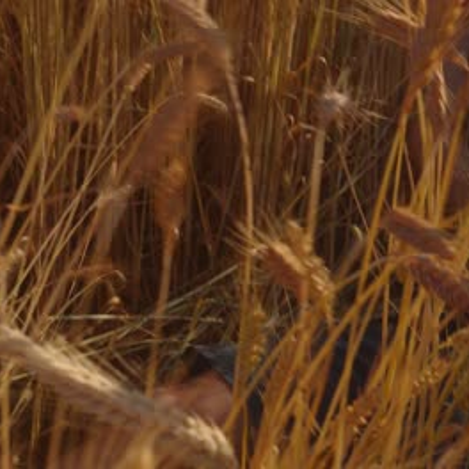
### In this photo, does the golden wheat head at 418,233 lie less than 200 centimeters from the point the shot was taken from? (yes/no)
Yes.

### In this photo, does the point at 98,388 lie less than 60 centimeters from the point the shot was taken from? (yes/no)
No.

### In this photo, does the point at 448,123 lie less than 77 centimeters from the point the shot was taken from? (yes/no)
No.

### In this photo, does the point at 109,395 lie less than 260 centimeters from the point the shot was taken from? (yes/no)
Yes.

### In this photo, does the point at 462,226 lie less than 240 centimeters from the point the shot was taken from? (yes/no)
Yes.

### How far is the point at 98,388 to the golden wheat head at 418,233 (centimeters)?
27.2

